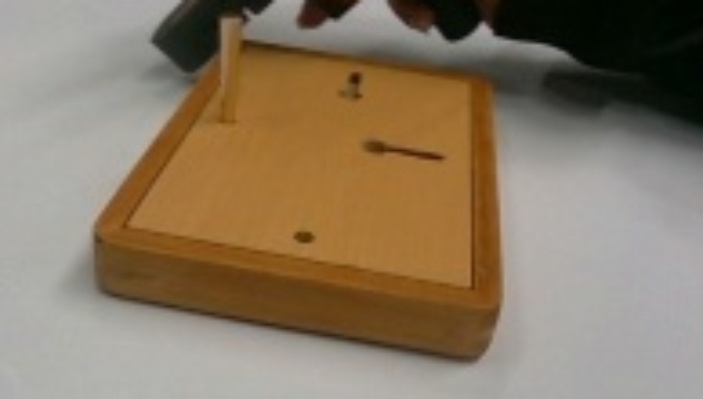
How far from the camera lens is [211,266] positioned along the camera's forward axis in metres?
0.224

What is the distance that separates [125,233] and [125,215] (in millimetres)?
11

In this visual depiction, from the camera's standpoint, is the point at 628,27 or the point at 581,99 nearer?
the point at 628,27

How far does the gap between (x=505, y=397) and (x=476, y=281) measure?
1.34 inches

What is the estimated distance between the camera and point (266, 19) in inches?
18.03

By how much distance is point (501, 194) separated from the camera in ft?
1.043

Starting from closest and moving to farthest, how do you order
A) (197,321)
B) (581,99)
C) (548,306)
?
(197,321)
(548,306)
(581,99)

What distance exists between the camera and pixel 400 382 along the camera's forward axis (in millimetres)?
219

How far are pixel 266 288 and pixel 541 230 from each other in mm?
120

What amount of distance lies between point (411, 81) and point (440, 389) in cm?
17.8

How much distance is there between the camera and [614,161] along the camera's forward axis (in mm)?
353

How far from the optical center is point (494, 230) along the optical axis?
0.258 meters

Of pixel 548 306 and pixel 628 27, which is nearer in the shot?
pixel 548 306

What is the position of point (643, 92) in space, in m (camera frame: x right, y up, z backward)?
(0.153, 0.056, -0.428)

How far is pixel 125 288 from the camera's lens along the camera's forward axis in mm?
230

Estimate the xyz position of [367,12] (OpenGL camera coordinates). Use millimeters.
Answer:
(9, 113, -486)

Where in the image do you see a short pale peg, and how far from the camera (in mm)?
[233,70], 307 mm

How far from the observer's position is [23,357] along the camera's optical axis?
0.208 m

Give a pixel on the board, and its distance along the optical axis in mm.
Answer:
(313, 183), 274 mm
